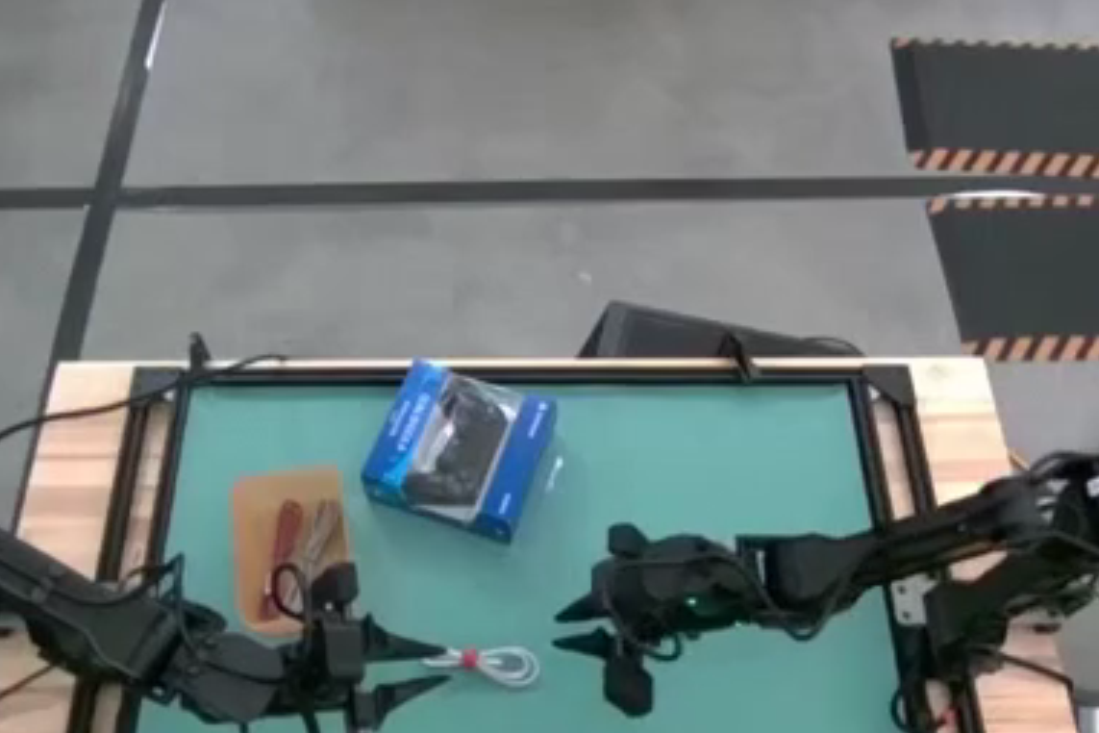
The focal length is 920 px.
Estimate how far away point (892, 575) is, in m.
0.759
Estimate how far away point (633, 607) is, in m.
0.803
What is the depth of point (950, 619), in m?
0.900
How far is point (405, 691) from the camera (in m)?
0.776
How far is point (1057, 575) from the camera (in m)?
0.767
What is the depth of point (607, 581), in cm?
82.2
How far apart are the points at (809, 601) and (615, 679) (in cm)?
18.1
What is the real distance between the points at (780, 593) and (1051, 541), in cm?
21.0
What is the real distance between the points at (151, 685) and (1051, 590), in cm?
75.9
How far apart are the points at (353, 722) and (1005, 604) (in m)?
0.592
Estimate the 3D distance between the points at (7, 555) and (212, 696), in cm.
19.9
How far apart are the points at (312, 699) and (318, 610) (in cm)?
7.4
